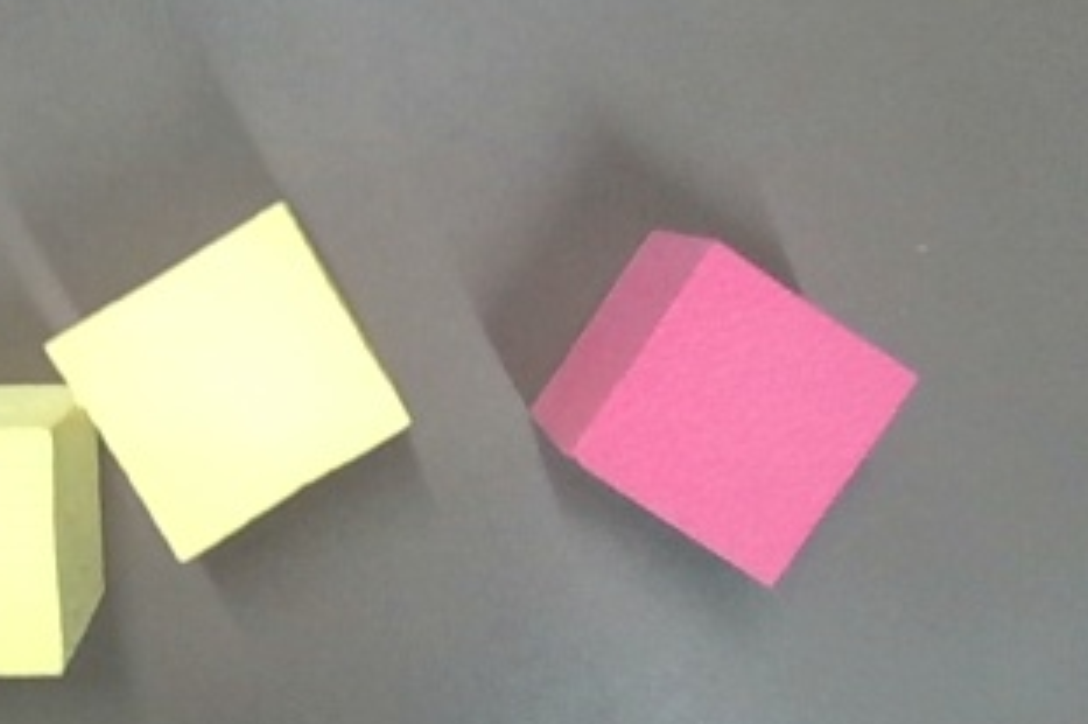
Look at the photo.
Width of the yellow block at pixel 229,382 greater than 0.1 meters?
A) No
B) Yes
A) No
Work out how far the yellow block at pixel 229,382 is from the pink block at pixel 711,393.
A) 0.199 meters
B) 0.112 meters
B) 0.112 meters
